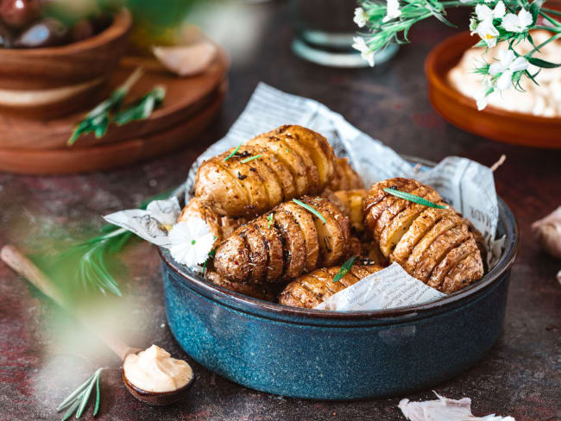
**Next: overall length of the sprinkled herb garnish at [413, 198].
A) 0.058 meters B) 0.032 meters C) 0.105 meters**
B) 0.032 meters

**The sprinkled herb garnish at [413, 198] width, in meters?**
0.004 meters

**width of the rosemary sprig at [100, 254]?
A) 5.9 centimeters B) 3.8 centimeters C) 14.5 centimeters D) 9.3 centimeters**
B) 3.8 centimeters

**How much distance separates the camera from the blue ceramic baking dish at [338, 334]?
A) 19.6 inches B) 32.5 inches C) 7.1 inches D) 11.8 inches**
A) 19.6 inches

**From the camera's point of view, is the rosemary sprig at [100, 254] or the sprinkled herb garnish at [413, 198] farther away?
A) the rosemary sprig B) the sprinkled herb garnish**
A) the rosemary sprig

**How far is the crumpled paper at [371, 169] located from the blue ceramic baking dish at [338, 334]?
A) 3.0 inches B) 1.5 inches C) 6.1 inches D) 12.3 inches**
C) 6.1 inches

